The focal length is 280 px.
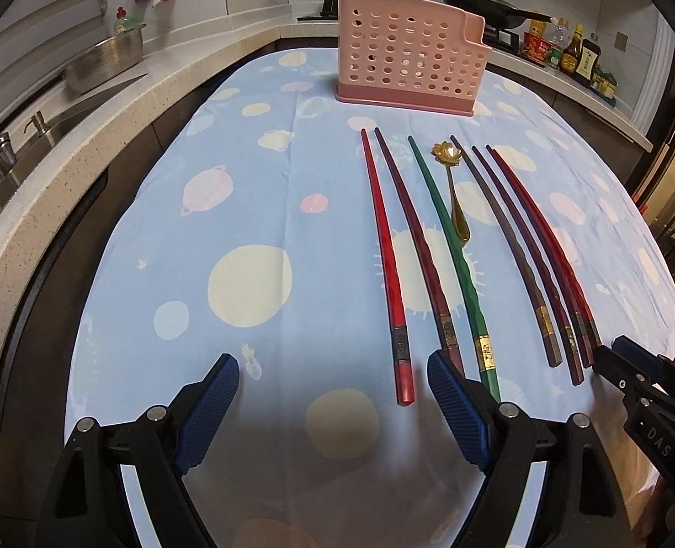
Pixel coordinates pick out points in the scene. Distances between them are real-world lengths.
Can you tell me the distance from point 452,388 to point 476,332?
0.06 m

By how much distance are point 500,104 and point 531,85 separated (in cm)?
39.4

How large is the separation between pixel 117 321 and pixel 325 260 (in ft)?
0.46

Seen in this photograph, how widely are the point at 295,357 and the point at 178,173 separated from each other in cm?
19.5

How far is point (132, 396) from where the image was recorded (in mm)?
113

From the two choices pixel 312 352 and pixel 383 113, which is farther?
pixel 383 113

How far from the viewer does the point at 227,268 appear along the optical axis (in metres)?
0.16

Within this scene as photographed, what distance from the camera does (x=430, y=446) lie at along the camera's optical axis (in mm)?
109

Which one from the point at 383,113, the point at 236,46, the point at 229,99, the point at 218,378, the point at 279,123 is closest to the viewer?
the point at 218,378

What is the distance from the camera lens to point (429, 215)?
0.618 feet

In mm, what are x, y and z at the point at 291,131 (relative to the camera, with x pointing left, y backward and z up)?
(43, -243, 136)

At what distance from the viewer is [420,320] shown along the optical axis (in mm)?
145

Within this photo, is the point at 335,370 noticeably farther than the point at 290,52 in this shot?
No

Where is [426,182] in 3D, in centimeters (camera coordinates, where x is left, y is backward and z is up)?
(-7.0, -20.7, 7.3)

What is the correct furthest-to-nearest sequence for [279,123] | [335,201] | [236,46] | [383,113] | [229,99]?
[236,46] > [229,99] > [383,113] > [279,123] > [335,201]

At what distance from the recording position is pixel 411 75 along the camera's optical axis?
0.845 feet

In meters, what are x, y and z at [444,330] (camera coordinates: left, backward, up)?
(-0.057, -0.141, -0.030)

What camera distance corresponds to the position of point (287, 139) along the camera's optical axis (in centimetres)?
23.5

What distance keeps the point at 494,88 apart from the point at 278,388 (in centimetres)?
60.3

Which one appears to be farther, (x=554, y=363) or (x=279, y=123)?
(x=279, y=123)

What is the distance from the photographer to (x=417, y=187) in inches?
8.05

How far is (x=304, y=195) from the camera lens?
7.61 inches

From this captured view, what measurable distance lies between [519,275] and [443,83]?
250 mm
